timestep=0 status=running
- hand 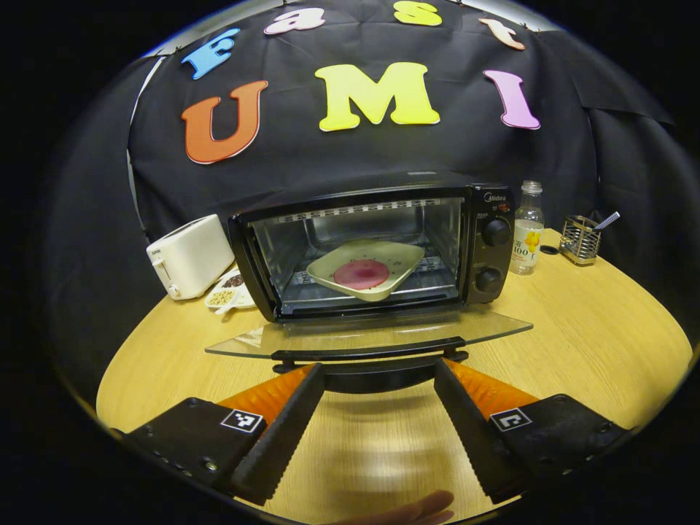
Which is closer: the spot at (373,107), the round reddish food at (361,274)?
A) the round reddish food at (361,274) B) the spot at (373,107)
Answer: A)
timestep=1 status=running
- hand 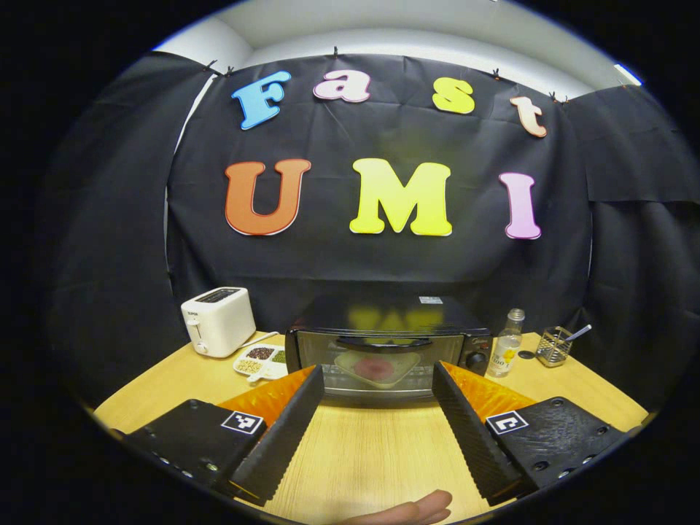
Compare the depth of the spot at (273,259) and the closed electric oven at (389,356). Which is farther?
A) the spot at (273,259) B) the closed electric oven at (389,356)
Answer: A)
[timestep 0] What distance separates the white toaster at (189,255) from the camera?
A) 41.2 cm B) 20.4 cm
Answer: A)
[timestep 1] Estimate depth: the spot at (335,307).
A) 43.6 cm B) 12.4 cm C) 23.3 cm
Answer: A)
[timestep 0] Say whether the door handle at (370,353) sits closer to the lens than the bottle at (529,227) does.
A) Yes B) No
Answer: A)
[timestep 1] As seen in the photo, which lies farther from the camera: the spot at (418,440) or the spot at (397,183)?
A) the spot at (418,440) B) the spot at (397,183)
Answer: B)
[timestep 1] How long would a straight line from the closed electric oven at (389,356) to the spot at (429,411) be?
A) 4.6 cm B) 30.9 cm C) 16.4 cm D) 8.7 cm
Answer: C)
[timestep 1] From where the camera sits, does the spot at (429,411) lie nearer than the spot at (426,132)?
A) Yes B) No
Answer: A)
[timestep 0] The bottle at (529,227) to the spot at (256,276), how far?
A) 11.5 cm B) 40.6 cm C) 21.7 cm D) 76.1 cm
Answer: B)
